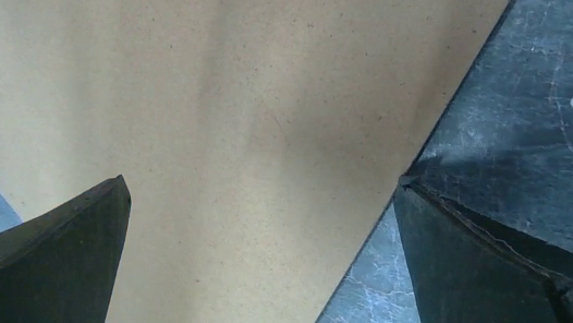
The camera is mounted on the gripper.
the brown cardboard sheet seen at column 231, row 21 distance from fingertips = 2.7 in
